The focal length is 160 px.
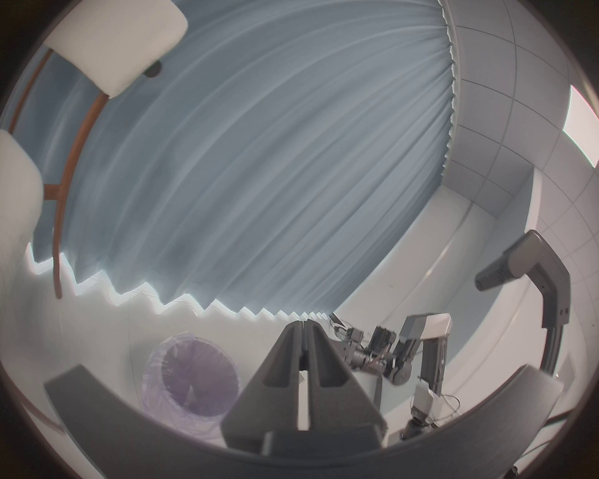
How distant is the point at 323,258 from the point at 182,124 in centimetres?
103.6

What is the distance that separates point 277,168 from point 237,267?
0.510 meters

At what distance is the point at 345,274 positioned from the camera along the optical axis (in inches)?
57.94

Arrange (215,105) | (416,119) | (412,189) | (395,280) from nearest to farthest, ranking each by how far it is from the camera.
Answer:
1. (215,105)
2. (416,119)
3. (412,189)
4. (395,280)

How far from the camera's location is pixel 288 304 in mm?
1260

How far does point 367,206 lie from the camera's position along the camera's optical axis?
1.018m

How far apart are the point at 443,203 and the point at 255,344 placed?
2712 mm

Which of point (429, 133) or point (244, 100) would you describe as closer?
point (244, 100)

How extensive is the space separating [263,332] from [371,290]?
1.537 metres

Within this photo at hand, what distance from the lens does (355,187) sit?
33.20 inches

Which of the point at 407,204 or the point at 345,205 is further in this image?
the point at 407,204

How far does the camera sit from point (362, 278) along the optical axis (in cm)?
190.5

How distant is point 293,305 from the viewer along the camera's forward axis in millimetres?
1322

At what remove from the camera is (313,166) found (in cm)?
65.9

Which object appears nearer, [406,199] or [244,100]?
[244,100]

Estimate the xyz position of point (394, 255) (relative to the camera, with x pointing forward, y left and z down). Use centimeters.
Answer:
(193.9, -125.2, 20.3)

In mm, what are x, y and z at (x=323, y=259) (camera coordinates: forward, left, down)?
(1112, -164, 137)

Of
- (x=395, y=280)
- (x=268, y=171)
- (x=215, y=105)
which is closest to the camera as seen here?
(x=215, y=105)

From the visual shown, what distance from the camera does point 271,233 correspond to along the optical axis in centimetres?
75.3

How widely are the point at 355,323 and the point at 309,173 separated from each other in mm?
2003

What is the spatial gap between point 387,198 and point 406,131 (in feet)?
1.608

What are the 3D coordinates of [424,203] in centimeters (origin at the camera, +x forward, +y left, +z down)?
(176.1, -163.7, -47.9)

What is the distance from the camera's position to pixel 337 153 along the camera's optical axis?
0.667 metres
